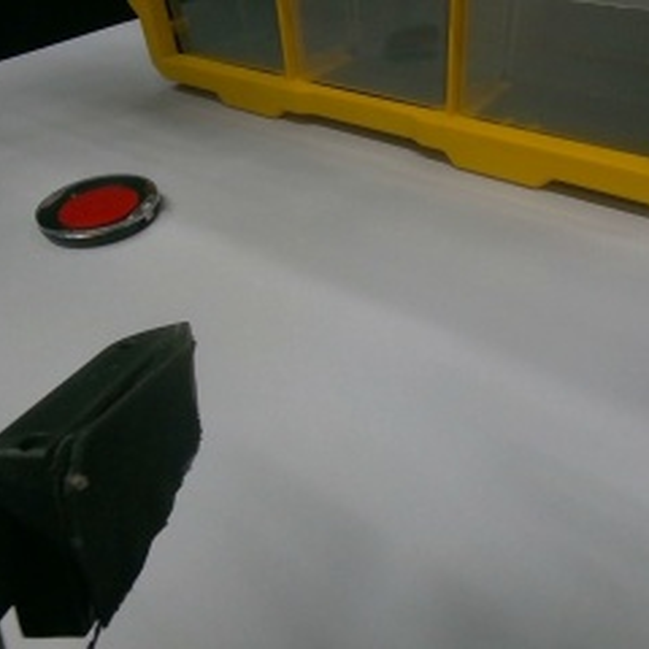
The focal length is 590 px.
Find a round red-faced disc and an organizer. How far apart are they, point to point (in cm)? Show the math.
Round red-faced disc: pixel (98, 209), depth ≈ 30.1 cm
Organizer: pixel (580, 93), depth ≈ 28.2 cm
Gap in the image plane ≈ 24.6 cm
Depth gap = 30.1 - 28.2 = 1.9 cm
Distance = sqrt(gap in the image plane^2 + depth gap^2) = sqrt(24.6^2 + 1.9^2) = 24.7 cm
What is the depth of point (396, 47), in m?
0.327
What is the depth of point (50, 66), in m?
0.512
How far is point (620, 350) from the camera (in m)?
0.220
